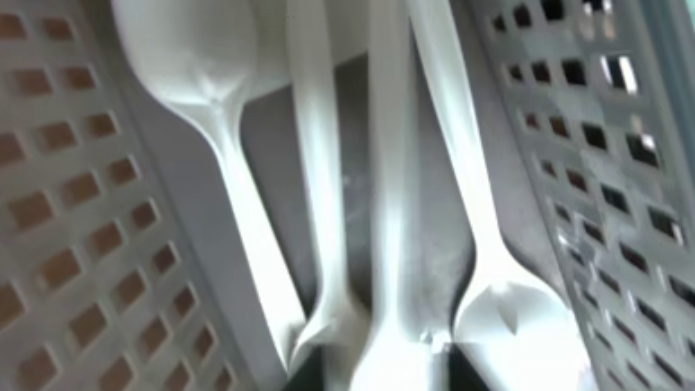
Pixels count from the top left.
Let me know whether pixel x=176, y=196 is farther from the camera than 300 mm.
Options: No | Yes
No
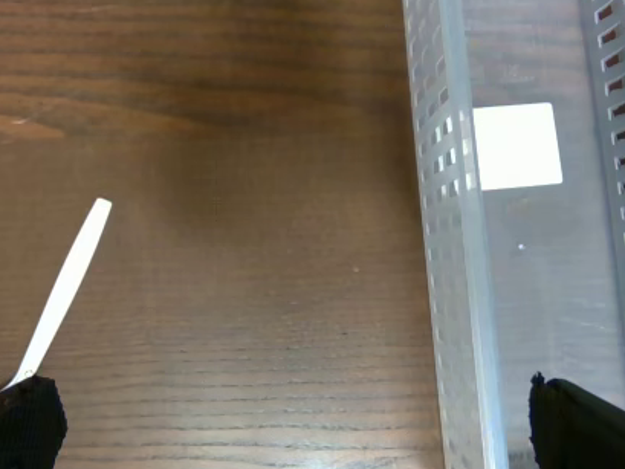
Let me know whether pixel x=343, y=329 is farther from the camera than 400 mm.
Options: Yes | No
No
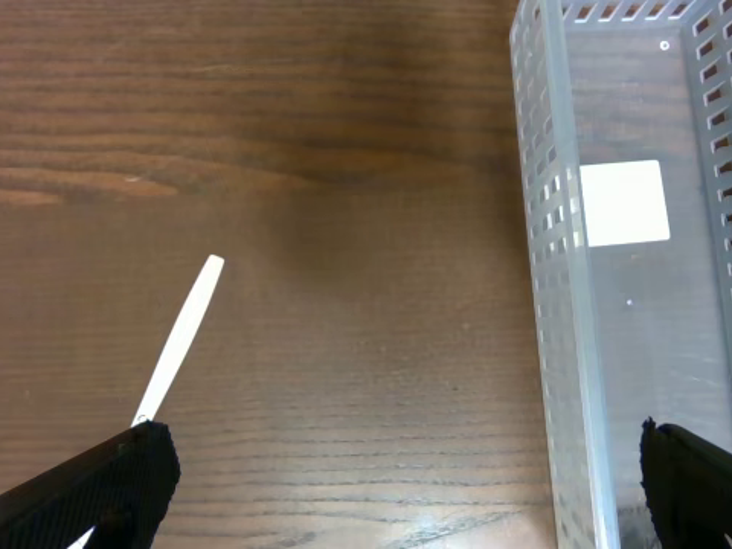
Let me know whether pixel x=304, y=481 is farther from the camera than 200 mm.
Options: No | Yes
Yes
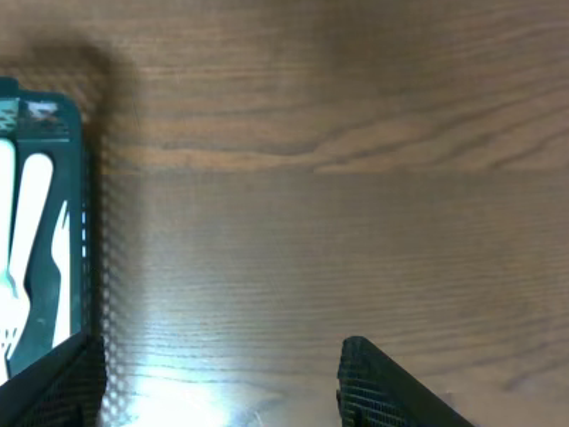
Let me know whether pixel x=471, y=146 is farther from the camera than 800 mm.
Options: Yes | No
No
